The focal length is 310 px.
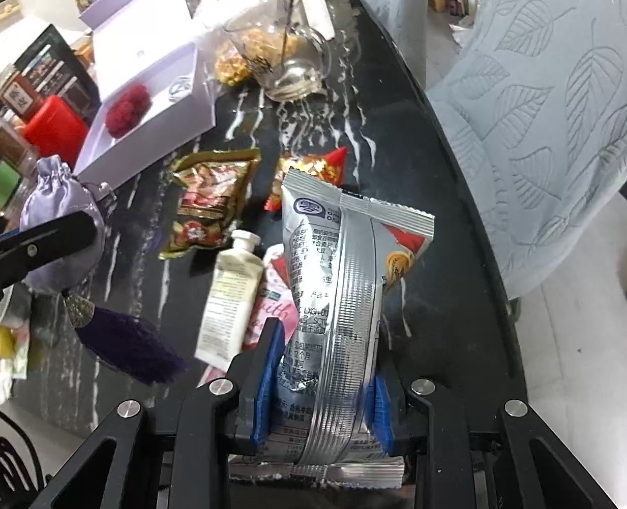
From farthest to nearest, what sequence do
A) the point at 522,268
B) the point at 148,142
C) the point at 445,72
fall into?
the point at 445,72, the point at 522,268, the point at 148,142

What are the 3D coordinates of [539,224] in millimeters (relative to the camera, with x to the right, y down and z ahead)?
(303, -37, 340)

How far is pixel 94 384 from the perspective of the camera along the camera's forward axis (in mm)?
246

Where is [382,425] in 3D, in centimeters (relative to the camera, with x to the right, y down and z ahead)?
(1.7, 4.4, 7.0)

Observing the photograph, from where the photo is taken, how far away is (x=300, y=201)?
0.366ft

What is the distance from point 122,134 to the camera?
421 millimetres

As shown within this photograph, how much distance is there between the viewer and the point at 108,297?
0.289 metres

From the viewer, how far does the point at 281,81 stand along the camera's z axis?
0.297m

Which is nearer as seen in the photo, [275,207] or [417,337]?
[417,337]

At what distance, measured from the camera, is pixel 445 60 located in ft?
4.374

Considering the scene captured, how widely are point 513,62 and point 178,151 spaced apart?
499mm

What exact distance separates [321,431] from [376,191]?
0.197 metres

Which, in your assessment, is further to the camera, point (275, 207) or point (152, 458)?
point (275, 207)

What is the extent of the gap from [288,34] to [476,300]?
282 millimetres

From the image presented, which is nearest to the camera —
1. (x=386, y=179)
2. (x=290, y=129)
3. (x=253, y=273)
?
(x=253, y=273)

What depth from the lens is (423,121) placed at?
0.260 metres

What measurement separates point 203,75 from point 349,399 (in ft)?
1.429

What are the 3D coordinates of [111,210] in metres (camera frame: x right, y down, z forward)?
(-0.272, -0.057, 0.356)

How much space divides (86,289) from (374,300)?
1.208 feet

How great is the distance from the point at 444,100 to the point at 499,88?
16.1 centimetres

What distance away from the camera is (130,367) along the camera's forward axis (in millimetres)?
151

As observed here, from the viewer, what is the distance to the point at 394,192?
0.235 m

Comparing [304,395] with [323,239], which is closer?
[304,395]
